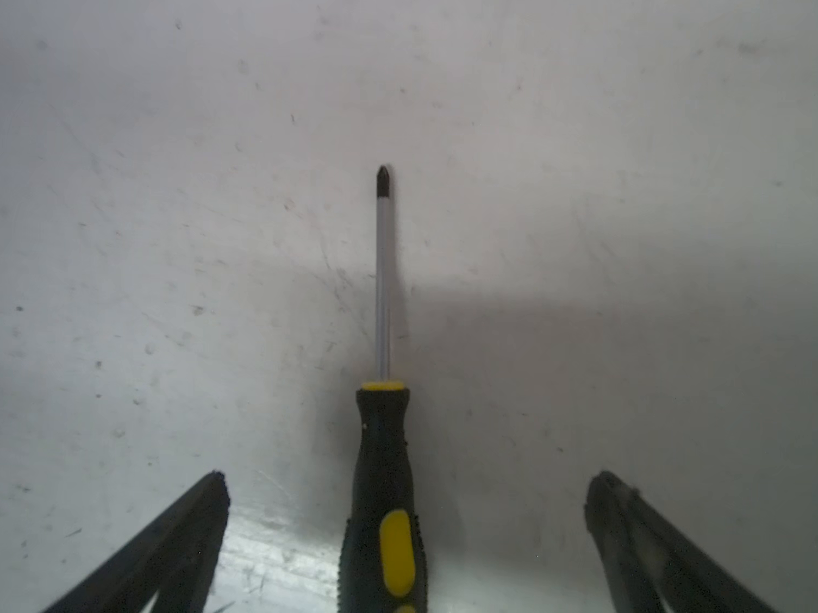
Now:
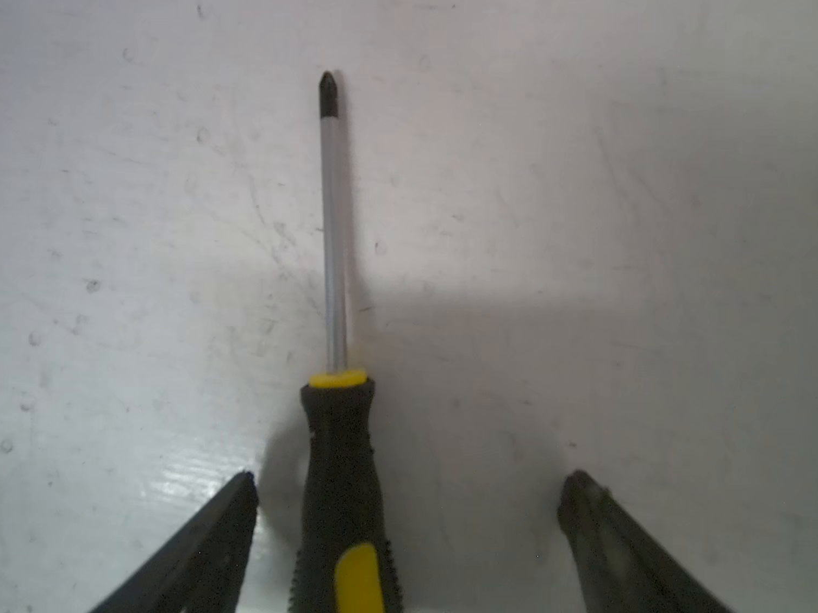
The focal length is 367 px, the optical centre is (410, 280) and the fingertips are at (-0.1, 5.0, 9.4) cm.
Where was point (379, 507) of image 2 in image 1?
[410, 487]
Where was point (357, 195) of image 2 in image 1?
[400, 252]
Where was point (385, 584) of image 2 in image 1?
[415, 548]
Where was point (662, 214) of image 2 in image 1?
[625, 276]
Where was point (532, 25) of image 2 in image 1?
[530, 140]
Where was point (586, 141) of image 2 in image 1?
[568, 221]
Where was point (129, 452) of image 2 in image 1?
[214, 441]
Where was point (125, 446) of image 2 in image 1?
[211, 436]
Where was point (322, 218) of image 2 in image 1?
[374, 267]
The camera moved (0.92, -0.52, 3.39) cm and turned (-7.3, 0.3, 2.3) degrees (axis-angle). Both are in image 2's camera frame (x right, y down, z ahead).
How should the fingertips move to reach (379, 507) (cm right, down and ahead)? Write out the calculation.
Same point in image 1: (410, 487)
Lens distortion: small
Without the rotation = (410, 487) rotated by (7.3, -0.3, -2.3) degrees = (415, 429)
Shift in y = 429 - 507 = -78 px
Pixels from centre = 429 - 280 = 149 px
Depth = (focal length × move down - pixels from centre × move ahead) / shift = (367 × (-0.52) - 149 × 3.39) / (-78) = (-190.84 - 505.11) / (-78) = -695.95 / (-78) = 8.9 cm
Right of the camera ≈ -0.8 cm
Down from the camera ≈ 5.2 cm
From the fingertips = (right, down, depth) - fingertips = (-0.8, 5.2, 8.9) - (-0.1, 5.0, 9.4) = (-0.7, 0.2, -0.5) cm
Between the fingers? yes
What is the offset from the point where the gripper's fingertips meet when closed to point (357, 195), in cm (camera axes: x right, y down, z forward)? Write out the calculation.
Same point in image 1: (400, 252)
Lens distortion: small
Without the rotation = (400, 252) rotated by (7.3, -0.3, -2.3) degrees = (396, 205)
Shift in x = 396 - 357 = 39 px
Pixels from centre = 396 - 410 = -14 px
Depth = (focal length × move right - pixels from centre × move ahead) / shift = (367 × 0.92 - (-14) × 3.39) / 39 = (337.64 - (-47.46)) / 39 = 385.1 / 39 = 9.9 cm
Right of the camera = (x - centre x) × depth / focal length = (357 - 410) × 9.9 / 367 = -1.4 cm
Down from the camera = (y - centre y) × depth / focal length = (195 - 280) × 9.9 / 367 = -2.3 cm
From the fingertips = (right, down, depth) - fingertips = (-1.4, -2.3, 9.9) - (-0.1, 5.0, 9.4) = (-1.3, -7.3, 0.5) cm
Between the fingers? no
